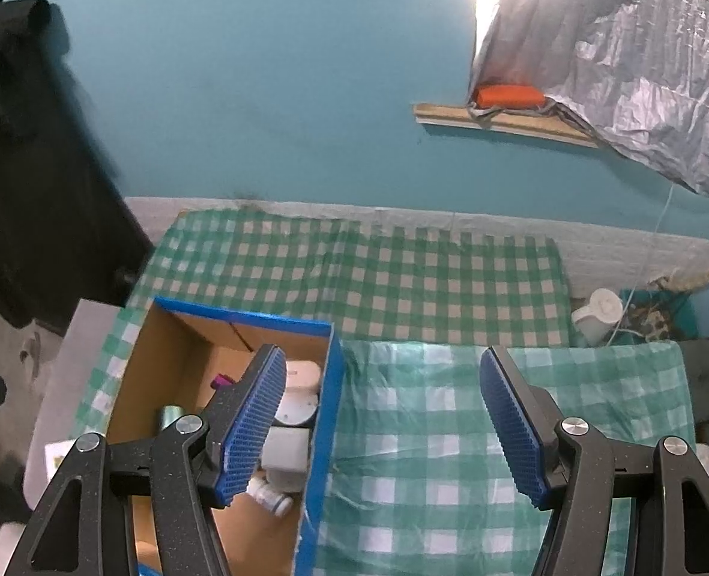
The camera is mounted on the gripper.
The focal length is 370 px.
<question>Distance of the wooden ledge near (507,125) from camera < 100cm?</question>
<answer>yes</answer>
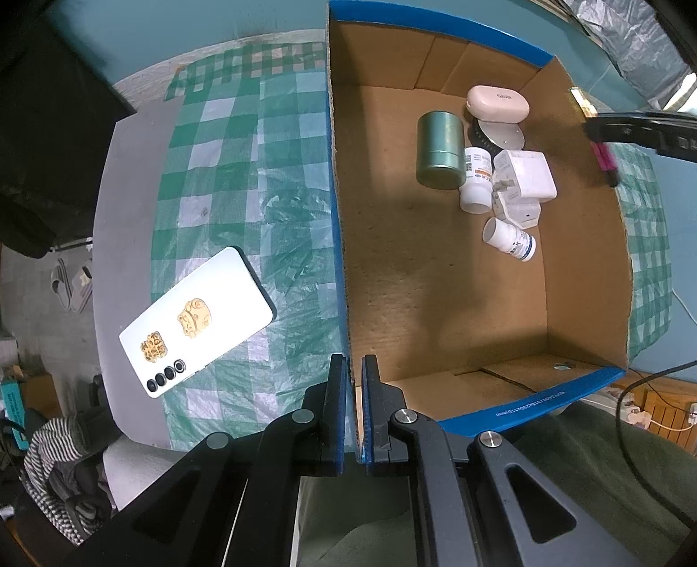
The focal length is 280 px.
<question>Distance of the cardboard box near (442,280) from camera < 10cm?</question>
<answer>no</answer>
